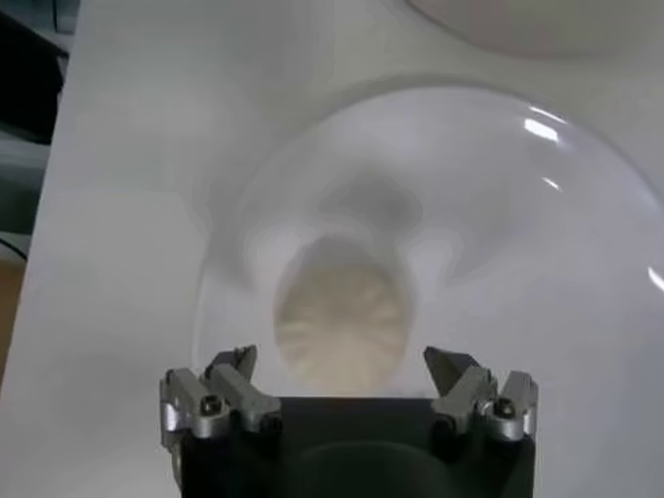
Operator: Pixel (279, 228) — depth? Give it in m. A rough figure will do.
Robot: 0.28 m
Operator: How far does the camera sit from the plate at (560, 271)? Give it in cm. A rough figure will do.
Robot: 30 cm
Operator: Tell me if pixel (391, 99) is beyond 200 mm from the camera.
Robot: yes
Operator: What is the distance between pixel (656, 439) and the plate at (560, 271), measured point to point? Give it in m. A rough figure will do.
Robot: 0.12 m
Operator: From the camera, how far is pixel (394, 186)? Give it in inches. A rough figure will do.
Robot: 12 in
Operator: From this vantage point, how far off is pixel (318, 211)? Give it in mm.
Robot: 286 mm
